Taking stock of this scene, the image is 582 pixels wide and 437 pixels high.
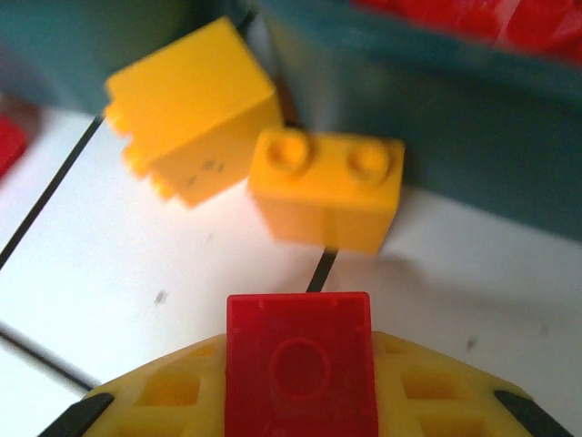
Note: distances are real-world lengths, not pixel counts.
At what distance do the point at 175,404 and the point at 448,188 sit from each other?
0.266ft

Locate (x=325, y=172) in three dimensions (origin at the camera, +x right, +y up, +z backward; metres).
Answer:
(0.007, 0.010, -0.073)

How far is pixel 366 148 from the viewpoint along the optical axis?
0.237 ft

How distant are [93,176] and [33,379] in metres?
0.066

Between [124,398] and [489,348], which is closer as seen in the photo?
[124,398]

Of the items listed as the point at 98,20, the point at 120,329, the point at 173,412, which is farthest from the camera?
the point at 120,329

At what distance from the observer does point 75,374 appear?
0.104 meters

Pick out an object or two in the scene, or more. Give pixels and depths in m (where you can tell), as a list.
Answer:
- studded yellow brick (326, 186): 0.073 m
- red brick (298, 350)
- tilted yellow brick (191, 105): 0.092 m

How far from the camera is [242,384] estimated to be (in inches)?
2.59

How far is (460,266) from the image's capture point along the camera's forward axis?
0.102 meters

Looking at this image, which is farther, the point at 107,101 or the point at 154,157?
the point at 107,101

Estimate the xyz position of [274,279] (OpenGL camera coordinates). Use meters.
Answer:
(-0.005, -0.017, -0.107)

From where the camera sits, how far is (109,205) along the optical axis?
12.1 centimetres

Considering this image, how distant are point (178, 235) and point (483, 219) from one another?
93 mm

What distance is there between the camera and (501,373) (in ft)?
0.303

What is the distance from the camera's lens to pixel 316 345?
0.224 feet

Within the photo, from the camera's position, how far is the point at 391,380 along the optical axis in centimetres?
6.8

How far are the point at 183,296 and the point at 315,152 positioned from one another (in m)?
0.062
